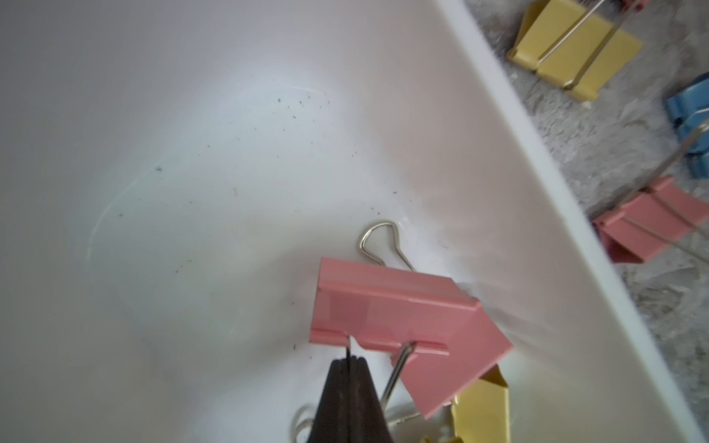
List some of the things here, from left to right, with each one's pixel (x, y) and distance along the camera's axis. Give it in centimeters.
- yellow binder clip: [480, 414]; 11.4 cm
- yellow binder clip: [575, 49]; 11.1 cm

